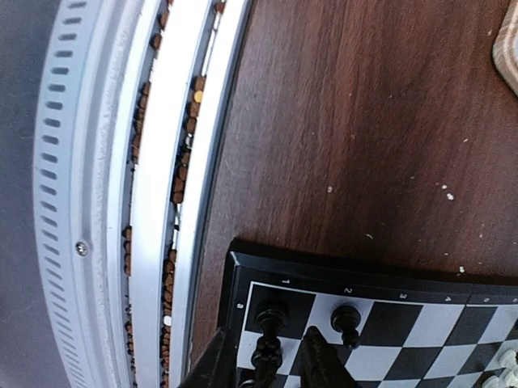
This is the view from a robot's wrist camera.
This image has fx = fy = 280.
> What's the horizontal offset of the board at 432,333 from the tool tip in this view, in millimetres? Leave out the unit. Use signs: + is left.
-99
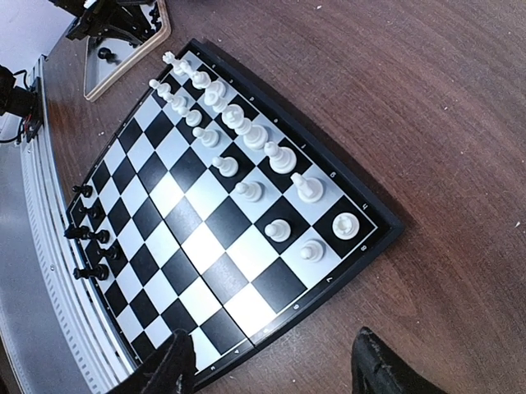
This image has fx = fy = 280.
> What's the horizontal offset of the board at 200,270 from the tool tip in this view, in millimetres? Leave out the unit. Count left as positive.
+57
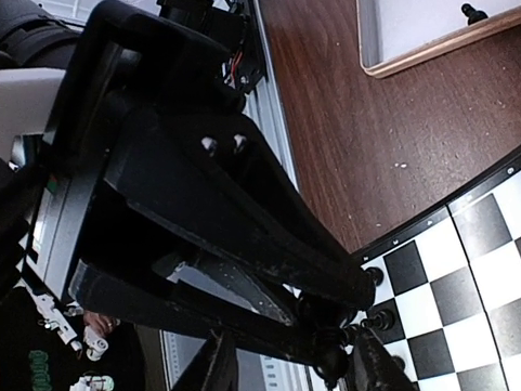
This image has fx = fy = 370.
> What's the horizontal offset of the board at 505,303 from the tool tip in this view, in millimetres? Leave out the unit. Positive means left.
-121
